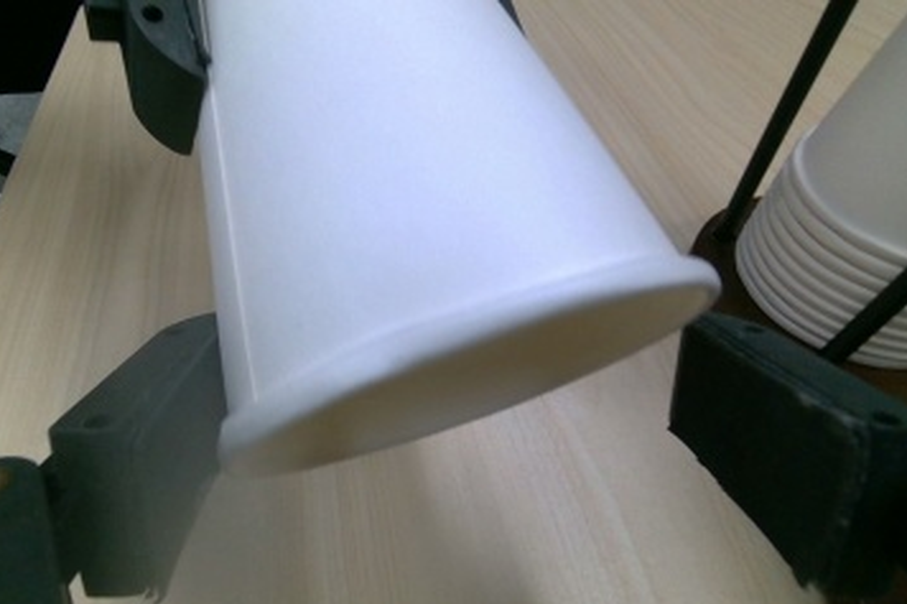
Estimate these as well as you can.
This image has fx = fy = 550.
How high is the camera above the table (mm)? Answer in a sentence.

The lens's height over the table is 170 millimetres.

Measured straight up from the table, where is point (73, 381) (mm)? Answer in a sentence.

Relative to the table, the height of point (73, 381) is 0 millimetres.

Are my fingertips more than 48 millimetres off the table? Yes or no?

Yes.

